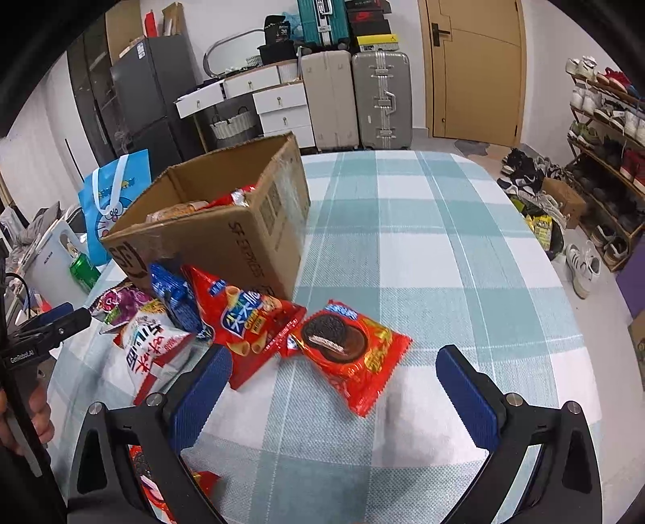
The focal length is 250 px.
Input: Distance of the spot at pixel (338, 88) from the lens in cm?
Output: 119.7
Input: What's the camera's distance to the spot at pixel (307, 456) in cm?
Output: 13.1
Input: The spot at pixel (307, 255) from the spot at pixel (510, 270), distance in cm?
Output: 21.5
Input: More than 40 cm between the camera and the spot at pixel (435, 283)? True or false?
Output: false
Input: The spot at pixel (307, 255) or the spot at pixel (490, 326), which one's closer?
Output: spot at pixel (490, 326)
